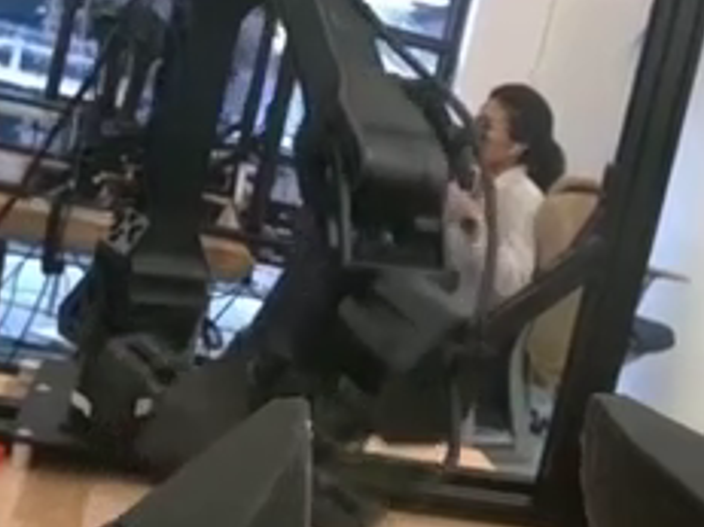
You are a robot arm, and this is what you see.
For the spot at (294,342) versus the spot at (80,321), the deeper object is the spot at (80,321).
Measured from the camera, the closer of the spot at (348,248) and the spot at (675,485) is the spot at (675,485).
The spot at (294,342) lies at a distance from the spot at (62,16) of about 352.7 cm.
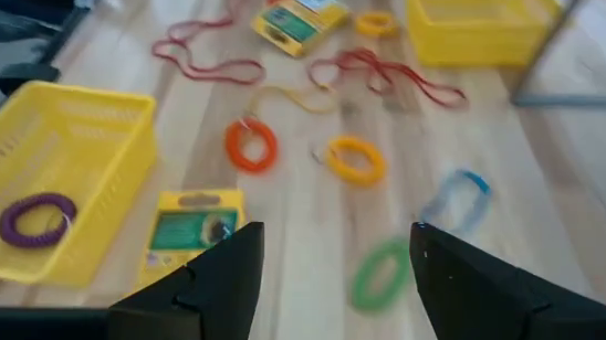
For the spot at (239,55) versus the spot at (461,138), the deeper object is the spot at (239,55).
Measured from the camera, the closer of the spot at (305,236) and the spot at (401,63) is the spot at (305,236).
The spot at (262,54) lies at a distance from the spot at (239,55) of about 2.7 cm.
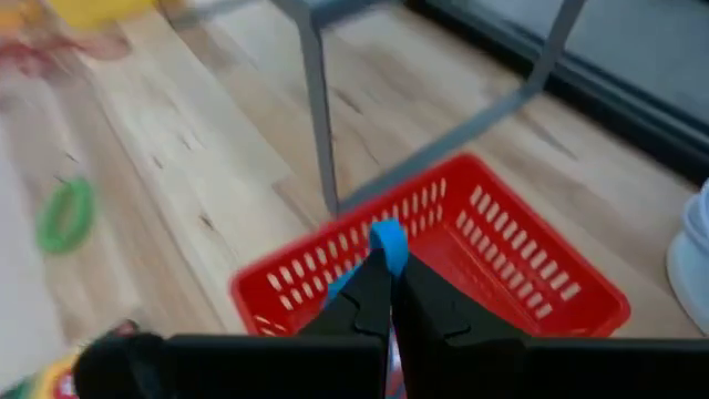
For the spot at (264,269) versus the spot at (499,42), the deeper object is the spot at (499,42).
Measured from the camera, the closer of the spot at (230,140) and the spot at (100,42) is the spot at (230,140).
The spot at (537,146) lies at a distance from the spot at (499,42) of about 12.2 cm.
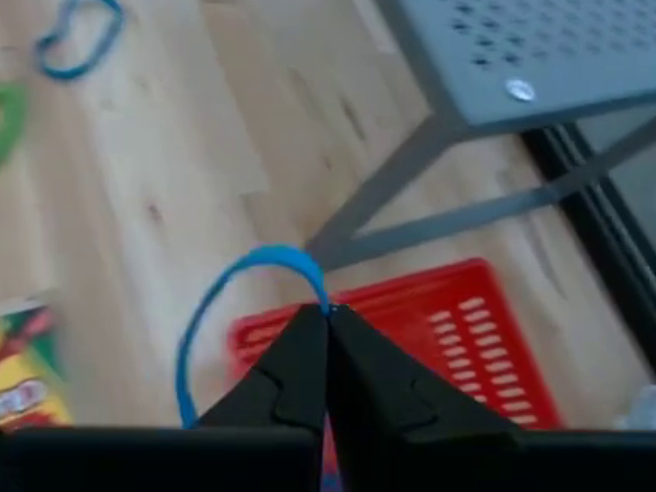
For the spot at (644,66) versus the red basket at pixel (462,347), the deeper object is the red basket at pixel (462,347).
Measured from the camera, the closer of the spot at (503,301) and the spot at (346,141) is the spot at (503,301).
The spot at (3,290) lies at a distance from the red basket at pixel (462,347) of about 24.5 cm.
